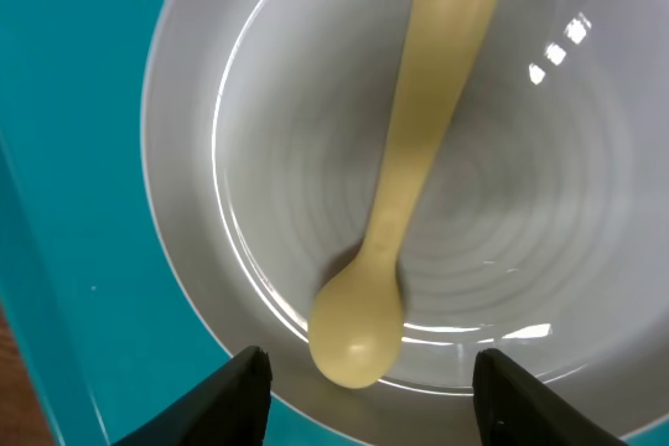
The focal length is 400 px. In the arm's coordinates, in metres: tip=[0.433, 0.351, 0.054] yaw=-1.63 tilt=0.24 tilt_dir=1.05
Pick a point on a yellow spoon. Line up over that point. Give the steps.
Yellow spoon: at (356, 328)
Going straight down, the gripper lands at: (400, 281)
Error right in the picture ≈ -0.014 m
Error up in the picture ≈ -0.016 m
Picture right, in the arm's axes = (cos(yaw), sin(yaw)) = (cos(-1.63), sin(-1.63)) = (-0.059, -0.998)
Picture up, in the arm's axes = (-sin(yaw), cos(yaw)) = (0.998, -0.059)
Move = error right · picture right + error up · picture up = -0.014 · (-0.059, -0.998) + (-0.016) · (0.998, -0.059) = (-0.015, 0.015) m
Goal = tip + move = (0.433, 0.351) + (-0.015, 0.015) = (0.418, 0.366) m
Distance to move = √((-0.015)² + 0.015²) = 0.021 m
Lined up before moving (within 0.02 m)? 0.021 ≥ 0.02, so no
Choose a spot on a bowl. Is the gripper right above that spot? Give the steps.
Bowl: at (585, 260)
Going straight down, the gripper lands at: (400, 281)
Error right in the picture ≈ 0.056 m
Error up in the picture ≈ 0.014 m
Picture right, in the arm's axes = (cos(yaw), sin(yaw)) = (cos(-1.63), sin(-1.63)) = (-0.059, -0.998)
Picture up, in the arm's axes = (-sin(yaw), cos(yaw)) = (0.998, -0.059)
Move = error right · picture right + error up · picture up = 0.056 · (-0.059, -0.998) + 0.014 · (0.998, -0.059) = (0.011, -0.057) m
Goal = tip + move = (0.433, 0.351) + (0.011, -0.057) = (0.444, 0.294) m
Distance to move = √(0.011² + (-0.057)²) = 0.058 m
Lined up (within 0.02 m)? 0.058 ≥ 0.02, so no
